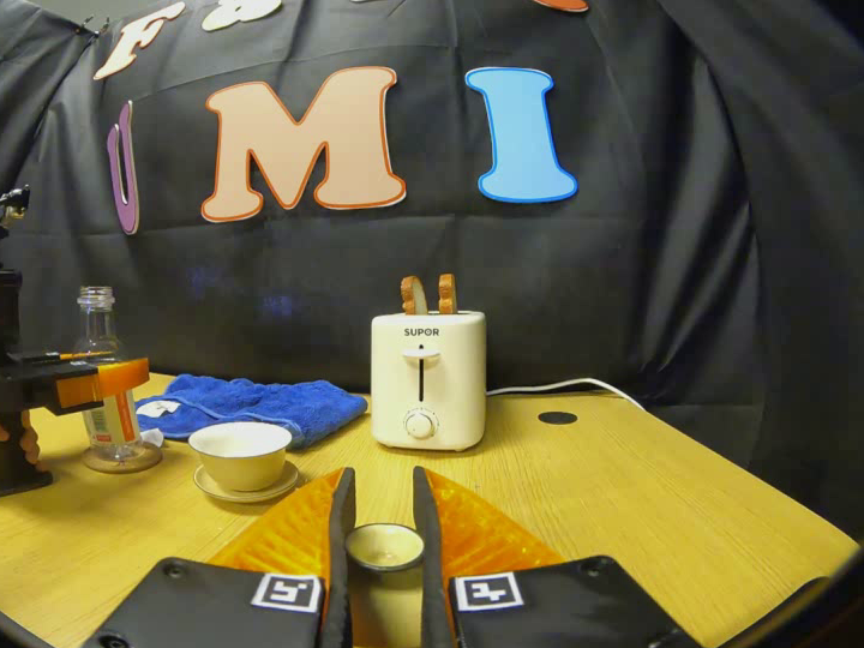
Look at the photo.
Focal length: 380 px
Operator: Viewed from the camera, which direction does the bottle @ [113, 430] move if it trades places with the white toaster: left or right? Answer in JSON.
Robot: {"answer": "right"}
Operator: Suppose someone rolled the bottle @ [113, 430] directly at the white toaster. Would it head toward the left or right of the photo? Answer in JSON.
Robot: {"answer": "right"}
